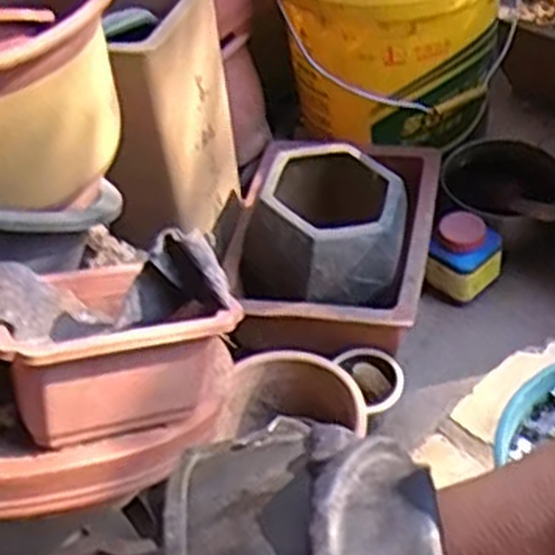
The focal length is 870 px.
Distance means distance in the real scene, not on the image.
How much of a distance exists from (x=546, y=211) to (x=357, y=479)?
2.769 feet

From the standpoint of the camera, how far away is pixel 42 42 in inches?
23.71

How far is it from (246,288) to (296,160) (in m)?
0.16

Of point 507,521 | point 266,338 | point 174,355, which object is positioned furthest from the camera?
point 266,338

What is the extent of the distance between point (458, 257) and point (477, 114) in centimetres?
21.4

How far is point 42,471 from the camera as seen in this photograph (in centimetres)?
65.4

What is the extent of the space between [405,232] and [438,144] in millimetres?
177

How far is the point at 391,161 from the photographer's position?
3.583 ft

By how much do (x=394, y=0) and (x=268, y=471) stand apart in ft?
2.59

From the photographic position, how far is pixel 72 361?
0.62m

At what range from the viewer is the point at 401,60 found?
40.19 inches

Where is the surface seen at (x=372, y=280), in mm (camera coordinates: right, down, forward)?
(104, 3, 949)

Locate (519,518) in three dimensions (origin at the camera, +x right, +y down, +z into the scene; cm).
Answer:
(6.1, 6.0, 21.7)

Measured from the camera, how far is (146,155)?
843 mm

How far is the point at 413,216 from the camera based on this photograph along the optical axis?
1012mm

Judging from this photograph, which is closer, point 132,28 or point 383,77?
point 132,28

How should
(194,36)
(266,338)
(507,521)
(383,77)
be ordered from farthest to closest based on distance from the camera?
(383,77), (266,338), (194,36), (507,521)

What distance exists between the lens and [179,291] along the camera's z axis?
27.20 inches

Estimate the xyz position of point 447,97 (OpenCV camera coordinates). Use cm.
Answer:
(21.2, -22.4, 107.0)

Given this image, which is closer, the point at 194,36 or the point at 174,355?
the point at 174,355

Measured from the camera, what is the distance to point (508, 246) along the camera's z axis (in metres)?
1.07

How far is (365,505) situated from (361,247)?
685 mm

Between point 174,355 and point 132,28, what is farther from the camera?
point 132,28
